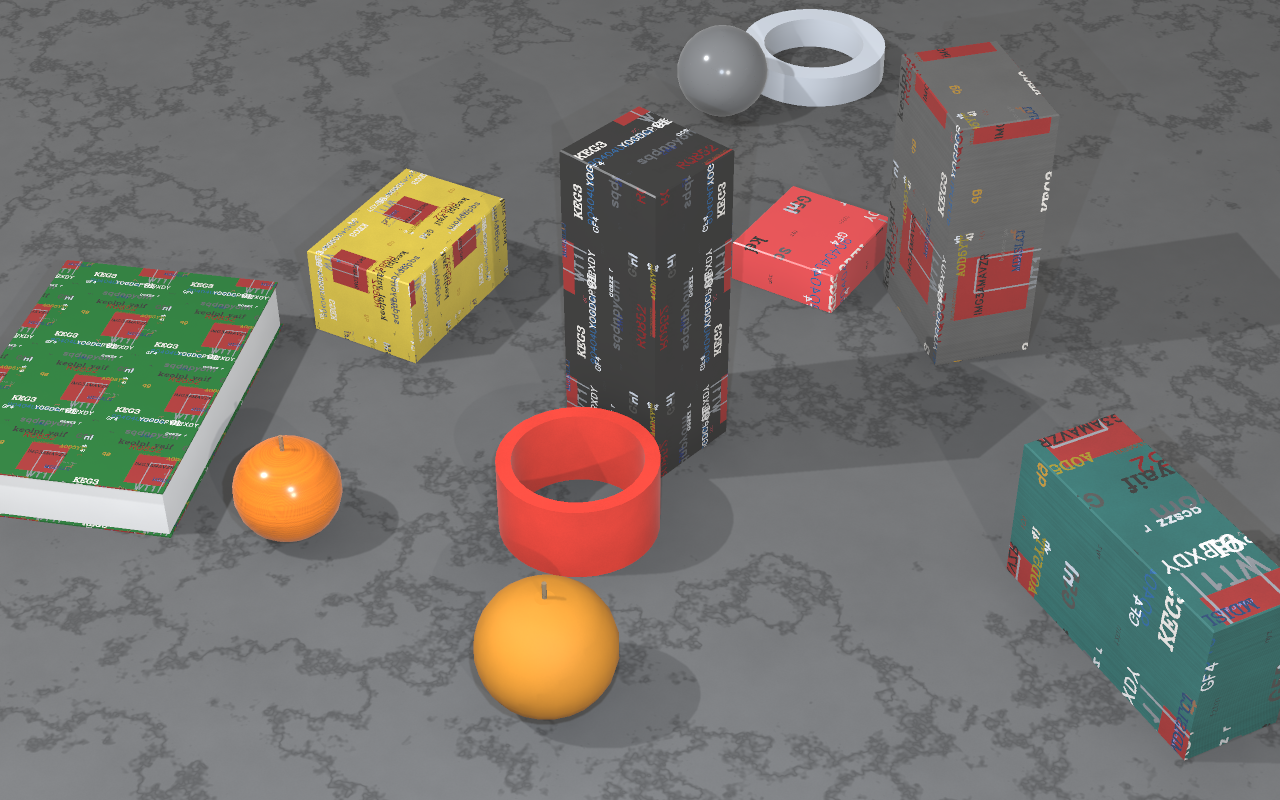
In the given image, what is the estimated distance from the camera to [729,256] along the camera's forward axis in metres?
1.21

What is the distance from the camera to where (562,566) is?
1190 mm

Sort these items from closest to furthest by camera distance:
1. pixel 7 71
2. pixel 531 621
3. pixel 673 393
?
pixel 531 621, pixel 673 393, pixel 7 71

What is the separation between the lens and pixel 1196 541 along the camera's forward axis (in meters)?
1.08

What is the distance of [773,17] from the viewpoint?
1.66m

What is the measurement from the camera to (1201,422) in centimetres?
130.1

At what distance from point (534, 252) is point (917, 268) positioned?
0.27 meters

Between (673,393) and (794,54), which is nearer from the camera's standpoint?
(673,393)

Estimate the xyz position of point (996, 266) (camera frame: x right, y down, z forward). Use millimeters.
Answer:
(220, -82, 1310)

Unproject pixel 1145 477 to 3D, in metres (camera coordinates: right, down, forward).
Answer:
(0.266, 0.041, 1.119)

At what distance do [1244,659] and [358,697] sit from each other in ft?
1.49

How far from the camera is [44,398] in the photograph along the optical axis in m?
1.27

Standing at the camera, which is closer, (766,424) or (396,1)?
(766,424)

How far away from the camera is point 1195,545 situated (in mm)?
1077

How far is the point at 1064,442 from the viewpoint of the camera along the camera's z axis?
114.1cm

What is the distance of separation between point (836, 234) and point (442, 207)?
10.27 inches

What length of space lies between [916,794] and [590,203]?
365mm

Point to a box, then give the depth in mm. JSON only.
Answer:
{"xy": [968, 200], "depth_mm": 1272}
